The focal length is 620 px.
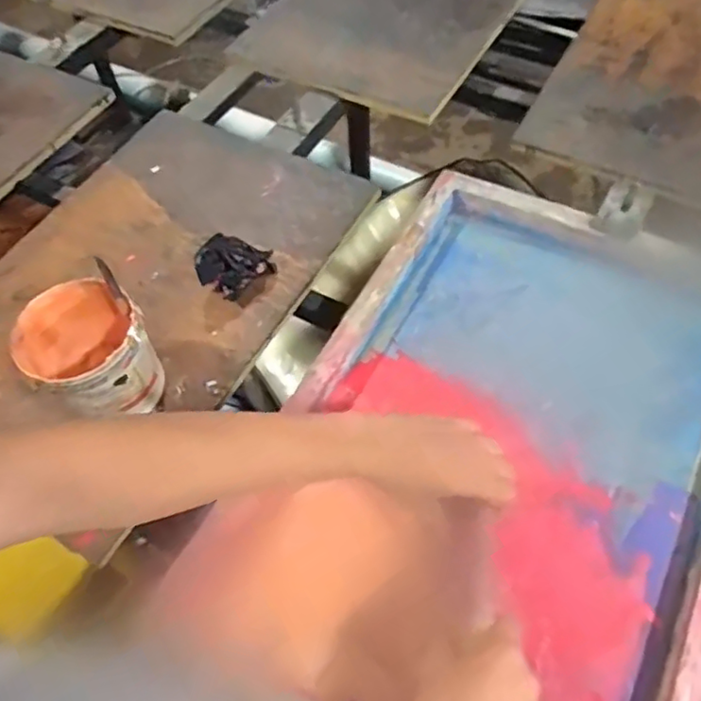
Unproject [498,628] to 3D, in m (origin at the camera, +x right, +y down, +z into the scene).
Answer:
(0.111, 0.210, 0.470)

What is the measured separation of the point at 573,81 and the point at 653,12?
0.245 metres

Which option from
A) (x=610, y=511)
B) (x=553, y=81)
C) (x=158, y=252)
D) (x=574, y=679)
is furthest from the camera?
(x=553, y=81)

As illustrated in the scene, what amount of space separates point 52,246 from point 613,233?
2.470ft

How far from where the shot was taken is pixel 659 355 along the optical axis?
71.7 cm

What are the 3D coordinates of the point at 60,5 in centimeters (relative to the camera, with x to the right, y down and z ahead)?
(-55.6, -66.3, 119.7)

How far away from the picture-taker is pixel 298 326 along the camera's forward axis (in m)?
1.403

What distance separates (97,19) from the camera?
1184mm

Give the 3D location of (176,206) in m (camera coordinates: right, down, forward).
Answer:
(-0.249, -0.206, 0.889)

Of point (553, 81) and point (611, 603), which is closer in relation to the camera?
point (611, 603)

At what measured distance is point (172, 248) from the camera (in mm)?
862

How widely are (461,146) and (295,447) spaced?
2.200 metres

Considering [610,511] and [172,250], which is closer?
[610,511]

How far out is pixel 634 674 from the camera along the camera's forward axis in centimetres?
54.9

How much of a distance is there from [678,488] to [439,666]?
329 millimetres

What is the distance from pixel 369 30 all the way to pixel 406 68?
0.804ft

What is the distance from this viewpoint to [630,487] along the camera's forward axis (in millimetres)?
635

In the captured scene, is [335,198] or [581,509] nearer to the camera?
[581,509]

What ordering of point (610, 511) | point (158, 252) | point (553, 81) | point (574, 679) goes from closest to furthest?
point (574, 679)
point (610, 511)
point (158, 252)
point (553, 81)

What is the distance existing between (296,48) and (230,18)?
16.7 centimetres

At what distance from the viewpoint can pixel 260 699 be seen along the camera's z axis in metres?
0.552

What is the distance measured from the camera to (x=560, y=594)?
0.591 m

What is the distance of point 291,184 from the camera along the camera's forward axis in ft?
2.917
